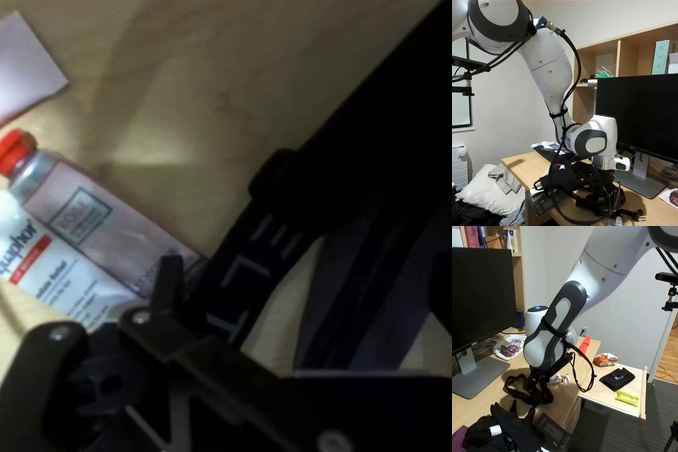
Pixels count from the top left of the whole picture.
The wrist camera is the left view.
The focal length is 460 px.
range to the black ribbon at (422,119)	14 cm
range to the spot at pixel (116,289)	16 cm
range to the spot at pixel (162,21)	14 cm
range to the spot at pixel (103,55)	14 cm
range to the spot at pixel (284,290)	17 cm
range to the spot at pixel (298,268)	17 cm
